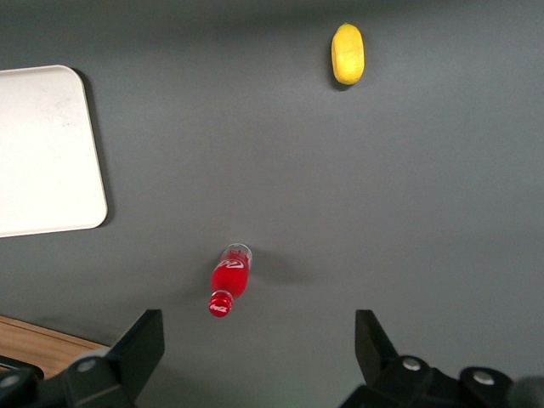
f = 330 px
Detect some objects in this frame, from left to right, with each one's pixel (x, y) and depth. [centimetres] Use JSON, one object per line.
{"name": "white rectangular tray", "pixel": [51, 181], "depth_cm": 55.8}
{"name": "brown wooden board", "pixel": [52, 351], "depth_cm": 57.7}
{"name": "red soda bottle", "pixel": [229, 281], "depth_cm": 44.8}
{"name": "yellow corn toy", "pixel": [348, 58], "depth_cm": 48.3}

